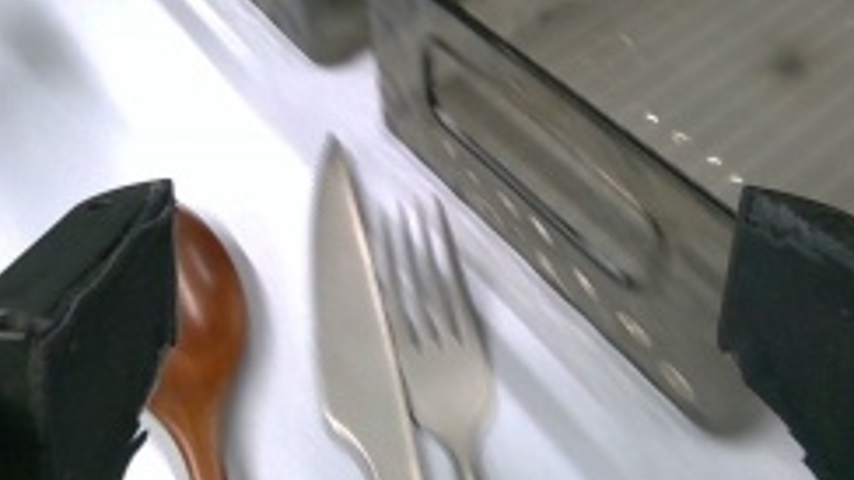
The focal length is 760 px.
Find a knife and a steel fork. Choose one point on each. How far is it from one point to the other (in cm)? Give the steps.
Knife: at (365, 411), depth ≈ 19.8 cm
Steel fork: at (432, 320), depth ≈ 21.4 cm
Offset in the image plane ≈ 2.8 cm
Depth offset = 21.4 − 19.8 = 1.6 cm
Distance = √(offset in the image plane² + depth offset²) = √(2.8² + 1.6²) = 3.2 cm
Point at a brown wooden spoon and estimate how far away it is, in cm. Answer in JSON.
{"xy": [197, 380], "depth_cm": 19.9}
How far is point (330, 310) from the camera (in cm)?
21.8
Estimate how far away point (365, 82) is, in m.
0.284
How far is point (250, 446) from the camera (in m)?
0.198
